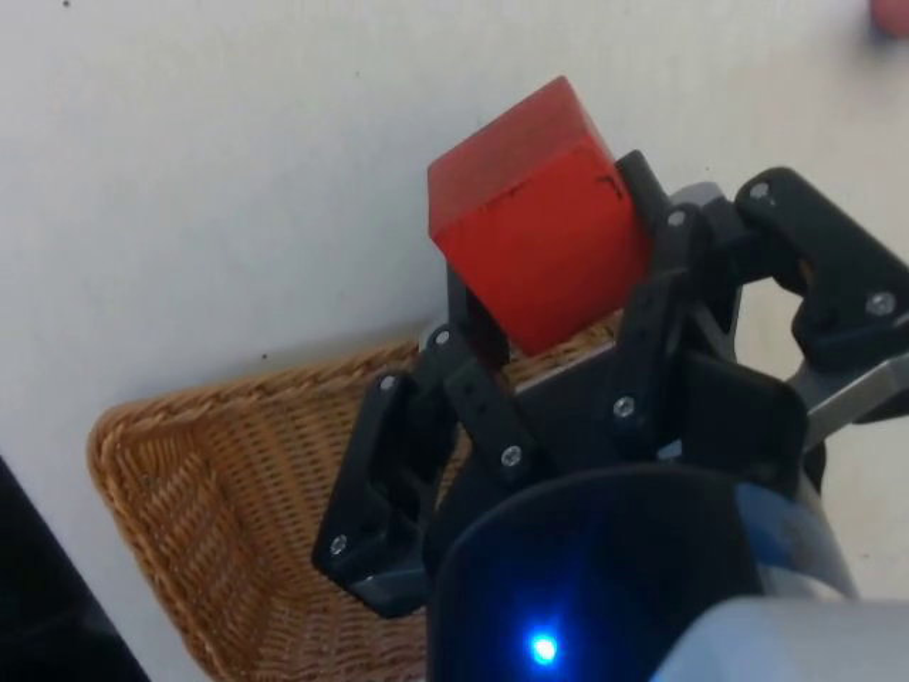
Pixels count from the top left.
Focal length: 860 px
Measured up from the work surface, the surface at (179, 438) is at 2.2 cm.
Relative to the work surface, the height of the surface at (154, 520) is 5.4 cm.
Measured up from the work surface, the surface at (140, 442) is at 4.6 cm.
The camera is 39.1 cm above the work surface.
